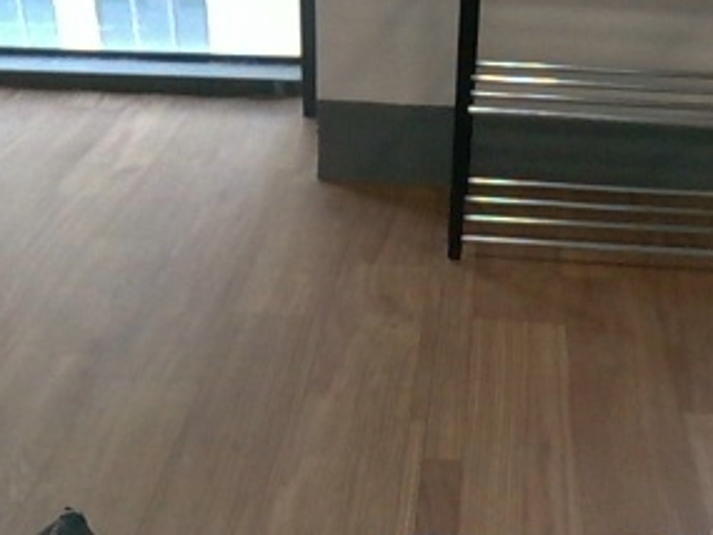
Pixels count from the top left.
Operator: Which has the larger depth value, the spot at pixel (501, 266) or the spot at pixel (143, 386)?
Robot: The spot at pixel (501, 266).
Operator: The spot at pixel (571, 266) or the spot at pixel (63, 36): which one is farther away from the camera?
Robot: The spot at pixel (63, 36).
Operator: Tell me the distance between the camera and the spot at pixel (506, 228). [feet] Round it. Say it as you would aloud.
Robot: Four feet.
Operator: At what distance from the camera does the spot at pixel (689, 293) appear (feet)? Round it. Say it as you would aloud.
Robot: Four feet.
